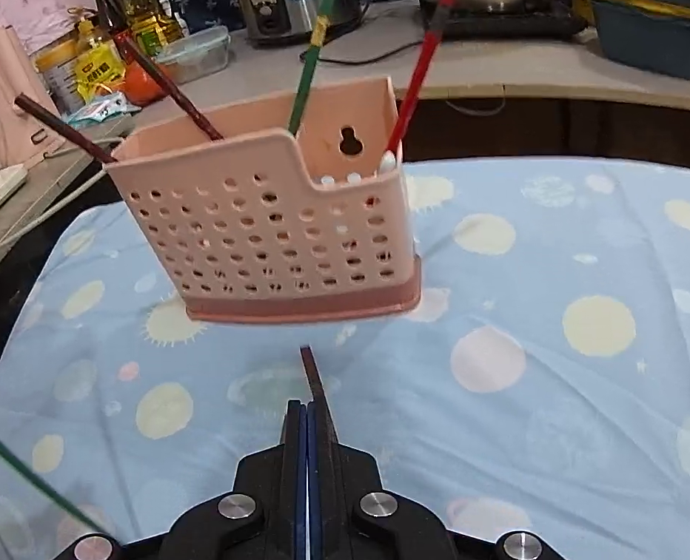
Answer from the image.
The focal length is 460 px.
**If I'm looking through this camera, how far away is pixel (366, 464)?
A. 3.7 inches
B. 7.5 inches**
A

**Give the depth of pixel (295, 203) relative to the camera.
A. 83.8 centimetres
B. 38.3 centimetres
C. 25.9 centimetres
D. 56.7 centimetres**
C

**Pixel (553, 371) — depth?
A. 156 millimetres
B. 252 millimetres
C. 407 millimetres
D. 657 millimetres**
B

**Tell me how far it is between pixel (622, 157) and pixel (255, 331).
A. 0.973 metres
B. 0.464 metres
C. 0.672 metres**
C

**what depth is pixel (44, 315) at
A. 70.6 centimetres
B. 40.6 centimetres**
B

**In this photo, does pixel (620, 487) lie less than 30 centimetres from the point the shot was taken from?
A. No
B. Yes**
B

